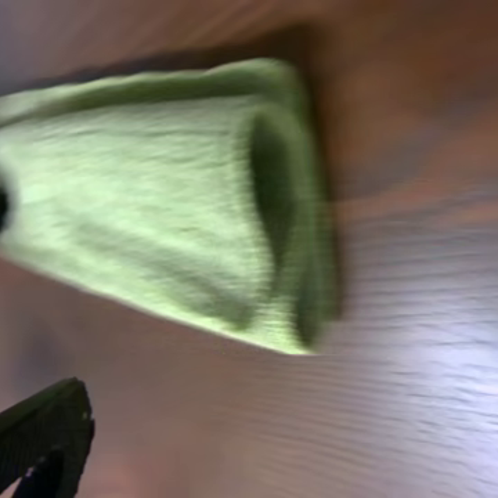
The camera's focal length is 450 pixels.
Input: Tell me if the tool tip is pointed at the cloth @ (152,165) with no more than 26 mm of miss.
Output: No.
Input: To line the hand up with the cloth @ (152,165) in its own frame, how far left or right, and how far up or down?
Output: 5.3 cm left, 3.0 cm up.
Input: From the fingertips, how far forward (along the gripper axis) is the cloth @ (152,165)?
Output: About 9.0 cm.
